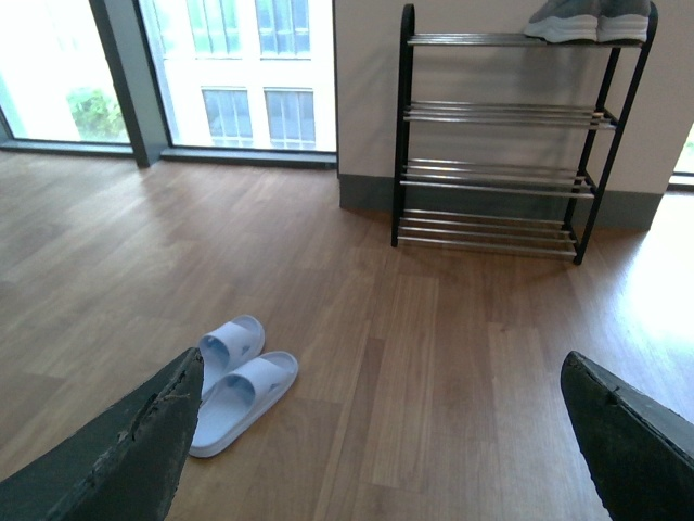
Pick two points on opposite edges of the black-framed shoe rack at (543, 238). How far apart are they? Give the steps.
Physical size ≈ 49.3 cm
Edge pixels: (397, 124), (622, 134)
Apparent size = √((622 - 397)² + (134 - 124)²) = 225 px
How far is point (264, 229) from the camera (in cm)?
128.3
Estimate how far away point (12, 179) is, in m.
1.616
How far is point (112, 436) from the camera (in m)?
0.069
